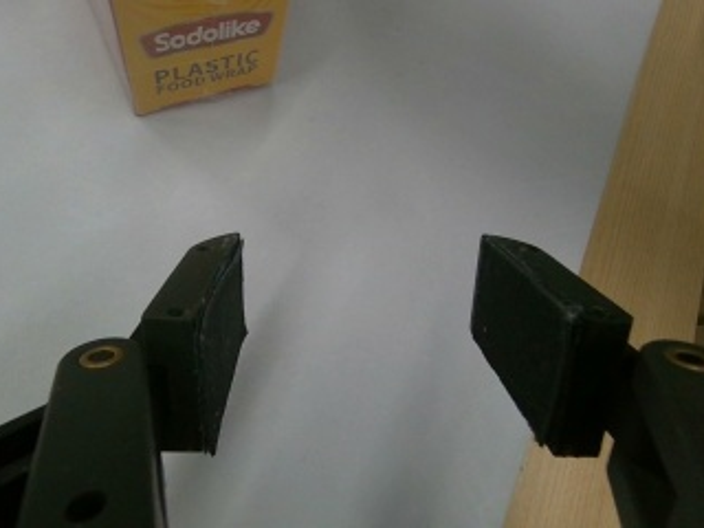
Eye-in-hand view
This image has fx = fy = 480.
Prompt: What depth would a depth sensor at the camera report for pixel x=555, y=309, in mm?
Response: 78 mm from the camera.

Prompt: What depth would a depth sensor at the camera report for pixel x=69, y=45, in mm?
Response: 163 mm from the camera.

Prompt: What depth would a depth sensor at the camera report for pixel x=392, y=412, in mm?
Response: 158 mm from the camera.

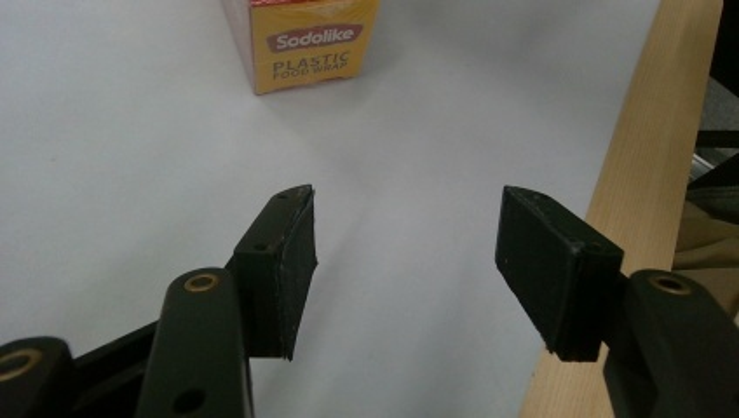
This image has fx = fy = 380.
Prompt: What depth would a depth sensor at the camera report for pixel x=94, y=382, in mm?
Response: 61 mm from the camera.

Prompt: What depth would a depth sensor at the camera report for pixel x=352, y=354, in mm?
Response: 152 mm from the camera.

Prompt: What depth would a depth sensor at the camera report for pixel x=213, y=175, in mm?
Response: 162 mm from the camera.

